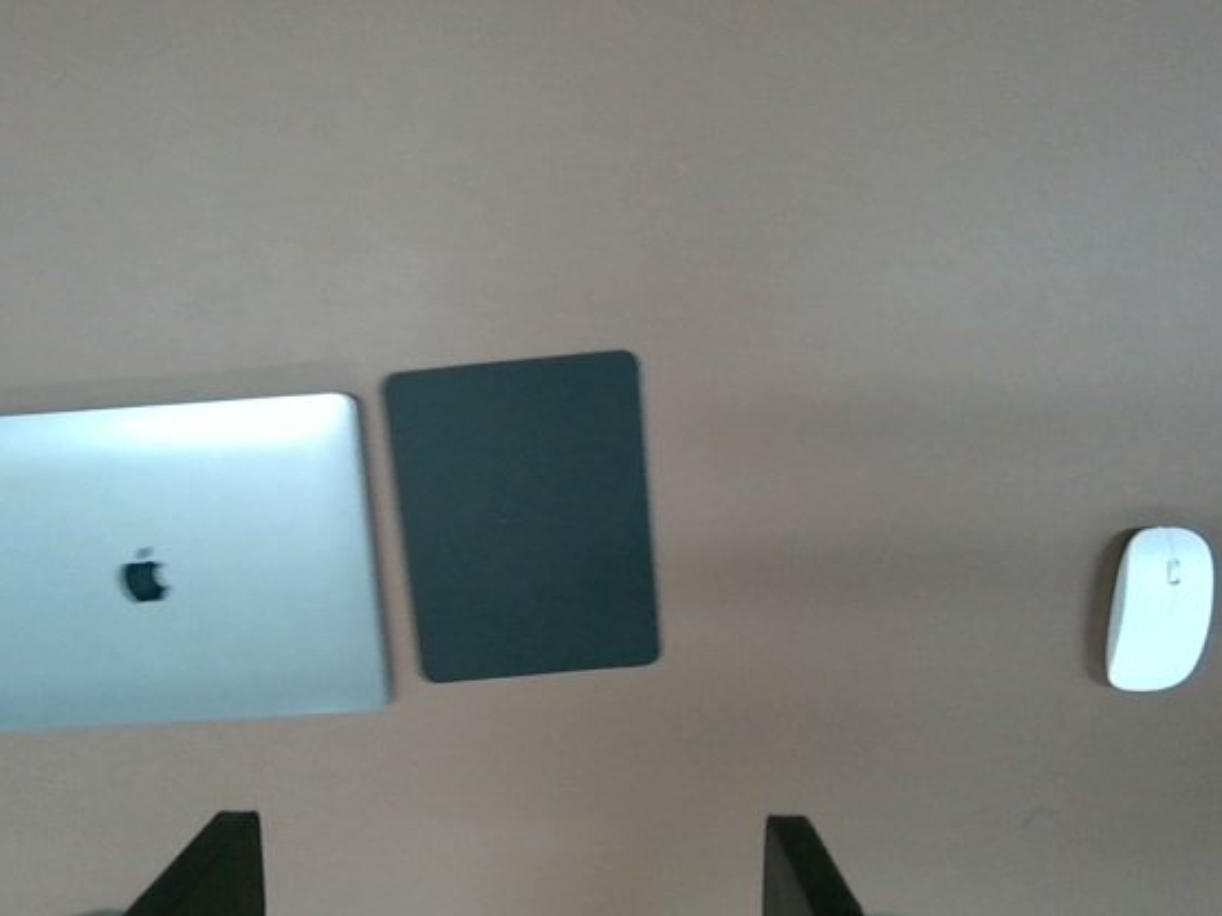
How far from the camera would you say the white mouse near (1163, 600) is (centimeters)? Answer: 54.6 centimeters
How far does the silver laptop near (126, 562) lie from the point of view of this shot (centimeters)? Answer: 55.6 centimeters
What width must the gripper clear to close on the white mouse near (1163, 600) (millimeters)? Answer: 63 millimeters
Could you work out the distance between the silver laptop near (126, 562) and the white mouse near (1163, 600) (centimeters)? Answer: 67.4 centimeters
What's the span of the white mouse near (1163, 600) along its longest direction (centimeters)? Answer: 11.0 centimeters
